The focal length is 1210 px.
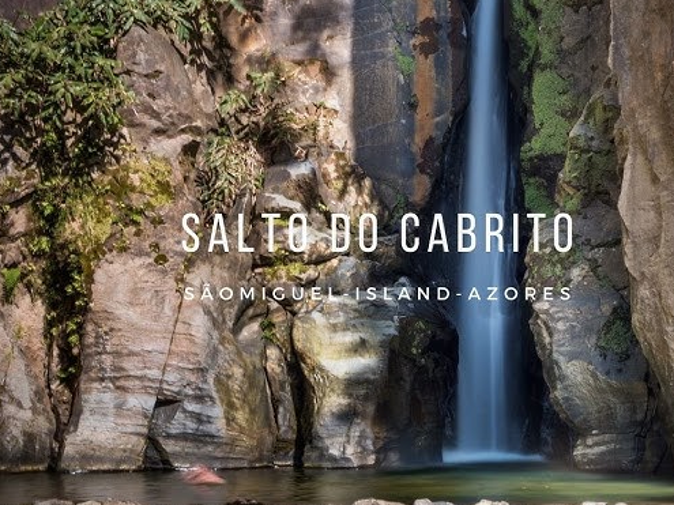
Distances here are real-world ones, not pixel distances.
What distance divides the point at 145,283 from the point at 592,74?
7.93 meters

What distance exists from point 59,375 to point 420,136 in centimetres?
737

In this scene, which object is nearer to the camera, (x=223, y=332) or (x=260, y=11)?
(x=223, y=332)

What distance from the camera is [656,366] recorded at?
50.9ft

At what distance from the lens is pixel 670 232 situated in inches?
590

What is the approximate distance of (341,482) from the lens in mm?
14478

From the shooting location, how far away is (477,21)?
21.4 meters

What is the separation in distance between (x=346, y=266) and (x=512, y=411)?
375 cm

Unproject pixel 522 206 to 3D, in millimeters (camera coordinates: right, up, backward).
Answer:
(3118, 780, -20347)

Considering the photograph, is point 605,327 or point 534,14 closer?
point 605,327

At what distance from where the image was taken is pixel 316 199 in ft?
63.3

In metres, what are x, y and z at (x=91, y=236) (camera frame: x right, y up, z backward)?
(-3.45, 0.23, -17.22)

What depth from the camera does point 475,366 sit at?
20.1 metres

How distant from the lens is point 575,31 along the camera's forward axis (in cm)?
1972

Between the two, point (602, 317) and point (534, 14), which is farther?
point (534, 14)

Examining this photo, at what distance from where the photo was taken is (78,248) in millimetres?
17192

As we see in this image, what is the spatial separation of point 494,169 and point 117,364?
7607 mm

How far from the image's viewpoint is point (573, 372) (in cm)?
1674

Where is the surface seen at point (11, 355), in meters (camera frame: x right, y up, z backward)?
(-4.38, -1.39, -16.50)

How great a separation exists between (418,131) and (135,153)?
5211mm

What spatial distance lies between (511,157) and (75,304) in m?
8.06
